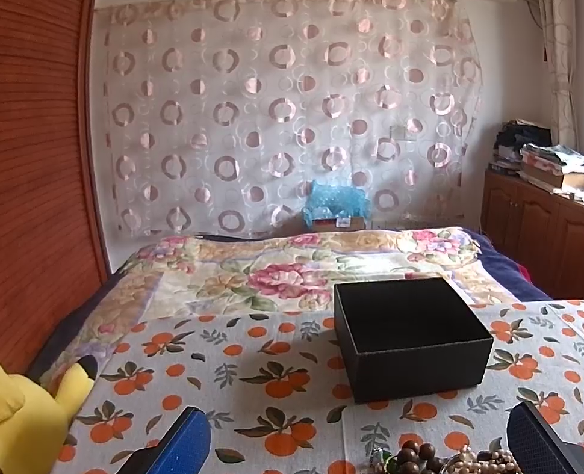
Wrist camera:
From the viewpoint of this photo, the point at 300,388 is 0.324 m away.
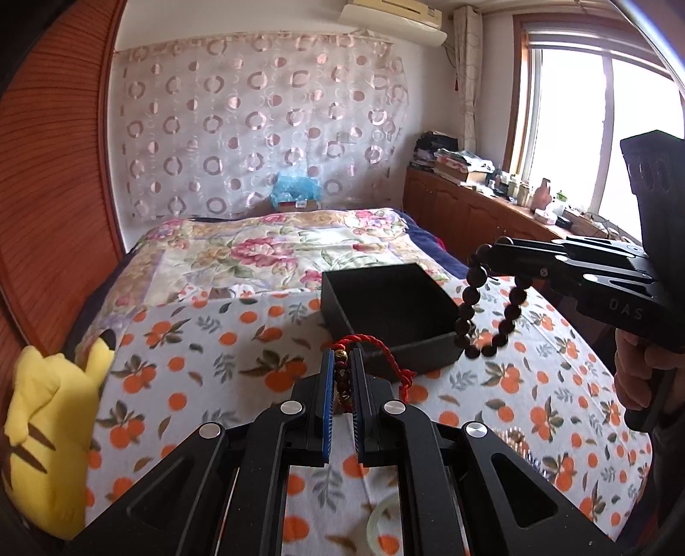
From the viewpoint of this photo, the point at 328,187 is 2.013 m away.
